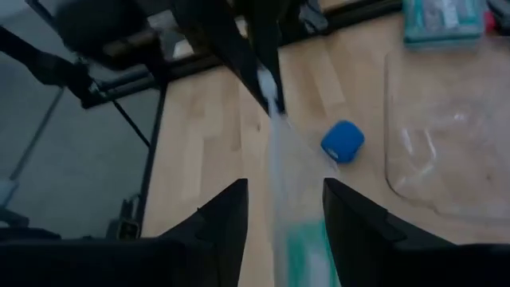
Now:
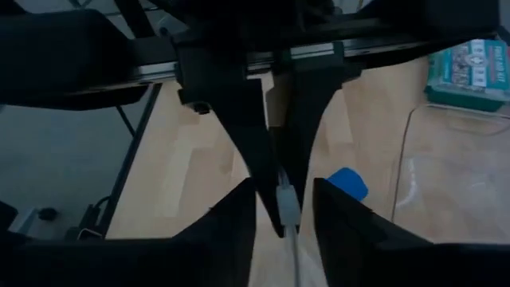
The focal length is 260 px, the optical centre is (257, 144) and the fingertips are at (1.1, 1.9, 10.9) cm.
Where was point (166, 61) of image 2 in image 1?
[165, 9]
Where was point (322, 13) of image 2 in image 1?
out of view
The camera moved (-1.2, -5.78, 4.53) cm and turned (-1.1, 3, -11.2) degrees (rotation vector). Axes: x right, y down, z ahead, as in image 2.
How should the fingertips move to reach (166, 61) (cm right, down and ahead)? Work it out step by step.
In image 1: (165, 9)
Lens distortion: small
Corrected for the turn = (165, 9) rotated by (1.1, -3, 11.2) degrees = (178, -17)
Shift in y = -17 - 61 = -78 px
Pixels from centre = -17 - 144 = -161 px
Depth = (focal length * move down - pixels from centre * move ahead) / shift = (260 * (-5.78) - (-161) * 4.53) / (-78) = (-1502.8 - (-729.33)) / (-78) = -773.47 / (-78) = 9.9 cm
Right of the camera = (x - centre x) * depth / focal length = (166 - 257) * 9.9 / 260 = -3.5 cm
Down from the camera = (y - centre y) * depth / focal length = (61 - 144) * 9.9 / 260 = -3.2 cm
From the fingertips = (right, down, depth) - fingertips = (-3.5, -3.2, 9.9) - (1.1, 1.9, 10.9) = (-4.6, -5.1, -1.0) cm
If I closed now, would that point be between the fingertips? no
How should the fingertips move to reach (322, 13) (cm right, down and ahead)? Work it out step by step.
In image 1: out of view, so can't triangulate
Estimated depth ≈ 10.8 cm
Right of the camera = (x - centre x) * depth / focal length = (322 - 257) * 10.8 / 260 = 2.7 cm
Down from the camera = (y - centre y) * depth / focal length = (13 - 144) * 10.8 / 260 = -5.4 cm
From the fingertips = (right, down, depth) - fingertips = (2.7, -5.4, 10.8) - (1.1, 1.9, 10.9) = (1.6, -7.3, -0.1) cm
If I closed now, would that point be between the fingertips? no
